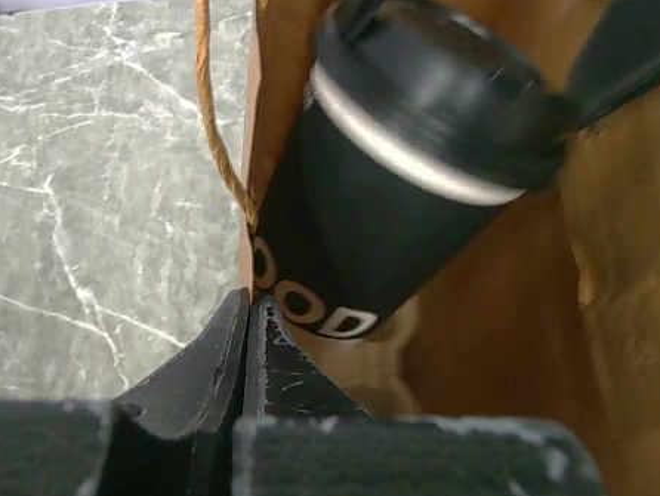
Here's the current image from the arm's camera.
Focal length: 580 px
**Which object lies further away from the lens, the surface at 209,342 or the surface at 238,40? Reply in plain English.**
I think the surface at 238,40.

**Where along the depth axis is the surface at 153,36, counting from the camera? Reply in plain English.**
0.645 m, roughly.

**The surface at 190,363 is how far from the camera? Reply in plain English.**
Somewhere near 0.094 m.

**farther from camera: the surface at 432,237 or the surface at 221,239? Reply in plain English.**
The surface at 221,239, I'd say.

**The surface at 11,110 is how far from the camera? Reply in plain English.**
About 0.642 m from the camera.

